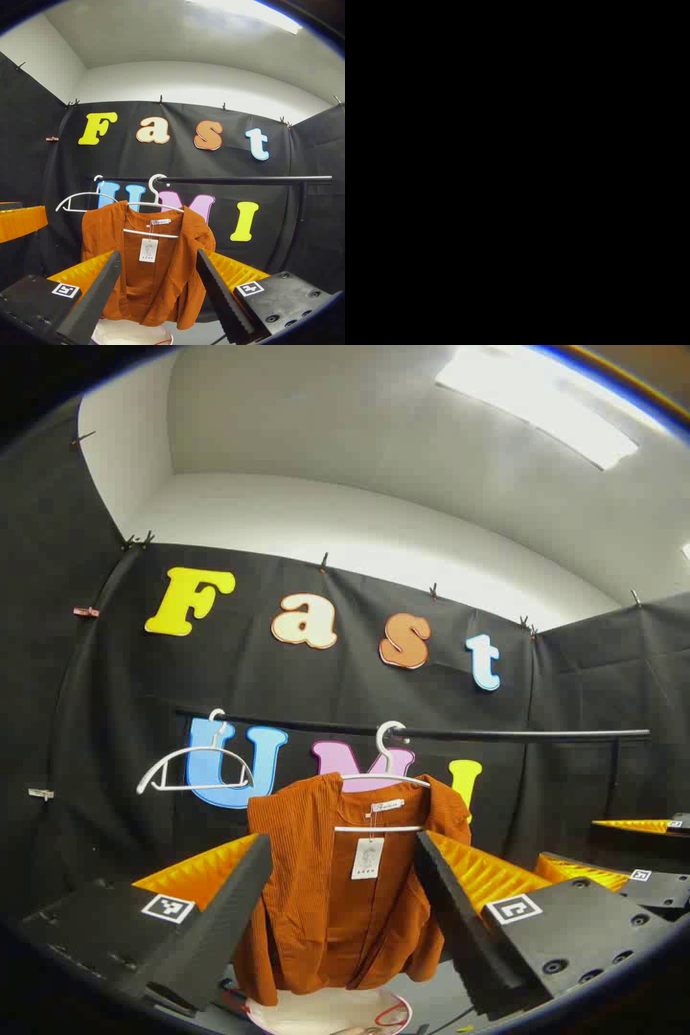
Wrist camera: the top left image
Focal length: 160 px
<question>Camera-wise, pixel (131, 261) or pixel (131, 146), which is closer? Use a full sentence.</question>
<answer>In the comparison between pixel (131, 261) and pixel (131, 146), the closer to the camera is pixel (131, 261).</answer>
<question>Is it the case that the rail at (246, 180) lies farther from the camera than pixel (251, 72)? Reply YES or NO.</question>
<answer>NO.</answer>
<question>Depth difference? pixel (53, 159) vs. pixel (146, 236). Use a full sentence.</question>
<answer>Along the optical axis, pixel (53, 159) is offset behind pixel (146, 236) by 506 millimetres.</answer>
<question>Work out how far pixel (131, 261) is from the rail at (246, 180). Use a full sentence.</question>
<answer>The straight-line distance between pixel (131, 261) and the rail at (246, 180) is 426 millimetres.</answer>
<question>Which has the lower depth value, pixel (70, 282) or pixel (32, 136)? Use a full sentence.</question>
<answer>Of pixel (70, 282) and pixel (32, 136), the one in front from the camera's view is pixel (70, 282).</answer>
